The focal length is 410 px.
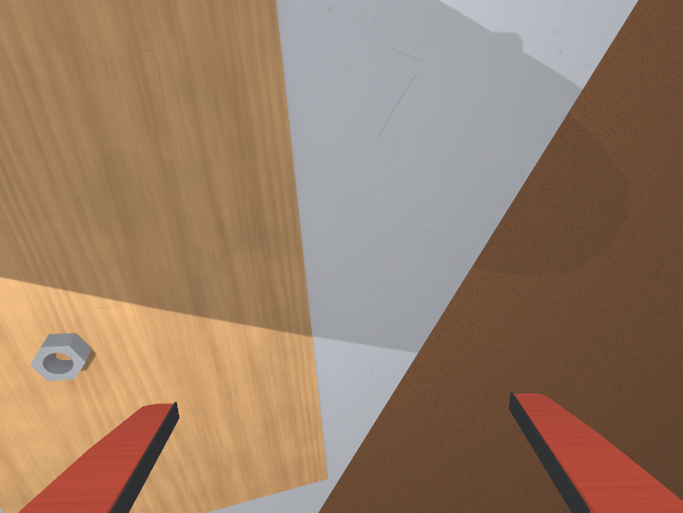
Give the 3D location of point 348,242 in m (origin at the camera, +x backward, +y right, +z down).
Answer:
(-0.358, 0.006, -0.013)

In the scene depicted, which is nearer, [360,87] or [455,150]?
[360,87]

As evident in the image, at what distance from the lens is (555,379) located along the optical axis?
2.03 meters

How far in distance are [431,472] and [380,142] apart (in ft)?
7.12

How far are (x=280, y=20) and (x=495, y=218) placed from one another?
0.817ft

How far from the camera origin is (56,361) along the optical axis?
1.079ft

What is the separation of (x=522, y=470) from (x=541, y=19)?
2.56m

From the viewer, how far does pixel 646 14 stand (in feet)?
4.44

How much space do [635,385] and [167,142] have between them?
2704mm

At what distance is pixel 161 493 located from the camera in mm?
421

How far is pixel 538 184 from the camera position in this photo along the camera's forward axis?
4.997 ft

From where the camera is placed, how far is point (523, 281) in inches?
67.16

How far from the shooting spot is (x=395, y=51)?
0.30 meters

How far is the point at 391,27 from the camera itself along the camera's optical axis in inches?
11.60

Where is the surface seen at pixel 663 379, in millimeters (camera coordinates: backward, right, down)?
(-2276, 1780, 682)

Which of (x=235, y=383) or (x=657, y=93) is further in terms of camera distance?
(x=657, y=93)

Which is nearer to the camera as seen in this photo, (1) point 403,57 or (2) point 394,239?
(1) point 403,57
